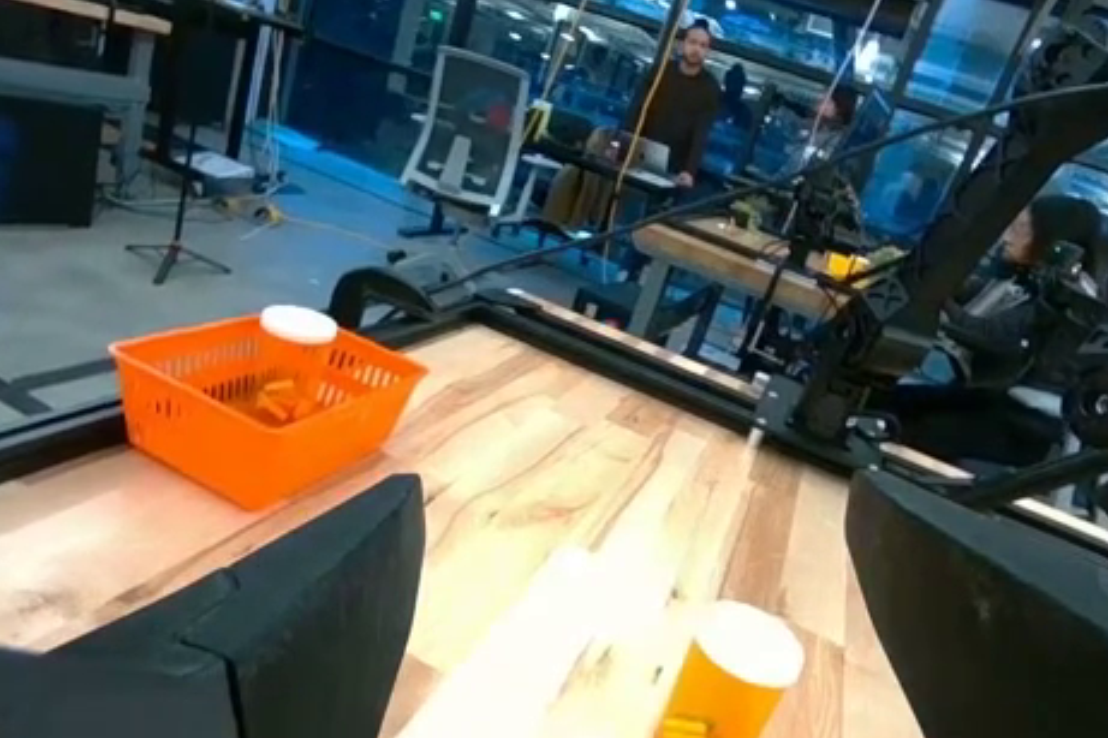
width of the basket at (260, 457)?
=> 15.7 centimeters
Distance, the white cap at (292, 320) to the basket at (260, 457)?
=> 12.1 centimeters
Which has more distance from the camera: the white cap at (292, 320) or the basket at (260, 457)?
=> the white cap
